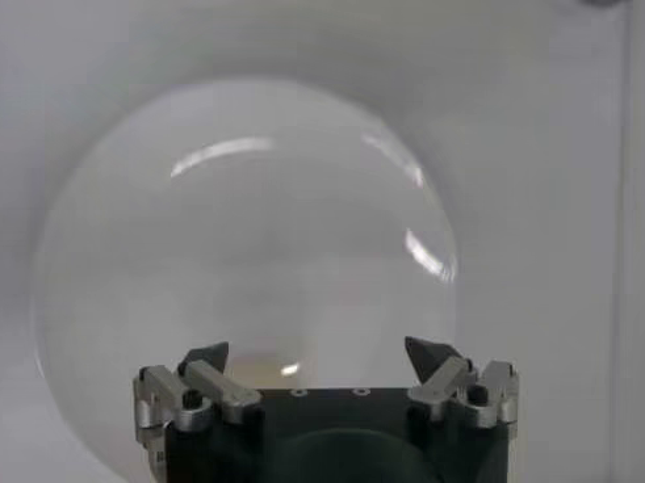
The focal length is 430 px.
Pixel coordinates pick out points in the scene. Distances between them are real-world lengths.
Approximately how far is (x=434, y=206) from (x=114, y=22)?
0.278 meters

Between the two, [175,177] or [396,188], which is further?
[396,188]

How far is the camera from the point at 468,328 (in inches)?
15.89

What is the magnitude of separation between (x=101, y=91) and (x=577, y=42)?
0.433 meters

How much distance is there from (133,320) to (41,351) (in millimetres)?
59

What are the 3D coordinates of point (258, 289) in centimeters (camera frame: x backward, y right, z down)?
(-33.3, -5.0, 3.7)

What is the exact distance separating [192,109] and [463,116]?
237mm

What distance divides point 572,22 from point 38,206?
1.621 ft

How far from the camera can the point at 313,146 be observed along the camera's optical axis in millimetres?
334

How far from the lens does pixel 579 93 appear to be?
1.430ft

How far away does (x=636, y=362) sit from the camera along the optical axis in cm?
47.6

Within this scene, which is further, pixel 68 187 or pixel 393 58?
pixel 393 58

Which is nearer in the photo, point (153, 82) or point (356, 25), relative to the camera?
point (153, 82)

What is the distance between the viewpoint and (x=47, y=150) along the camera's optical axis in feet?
0.939

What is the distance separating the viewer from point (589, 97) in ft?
1.442

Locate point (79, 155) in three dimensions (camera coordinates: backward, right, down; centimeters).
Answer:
(-29.3, -17.0, -6.0)

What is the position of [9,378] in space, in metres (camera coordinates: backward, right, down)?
(-0.282, -0.215, 0.094)

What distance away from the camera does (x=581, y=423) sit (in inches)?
17.97

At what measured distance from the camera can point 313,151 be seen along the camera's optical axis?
0.335 meters

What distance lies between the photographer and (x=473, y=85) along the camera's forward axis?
39.6 centimetres

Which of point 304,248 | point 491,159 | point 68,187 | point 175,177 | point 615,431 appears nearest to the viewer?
point 68,187

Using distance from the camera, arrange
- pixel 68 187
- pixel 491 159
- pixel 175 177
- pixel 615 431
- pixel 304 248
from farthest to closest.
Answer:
pixel 615 431
pixel 491 159
pixel 304 248
pixel 175 177
pixel 68 187

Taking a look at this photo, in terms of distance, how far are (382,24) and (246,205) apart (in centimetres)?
19.2
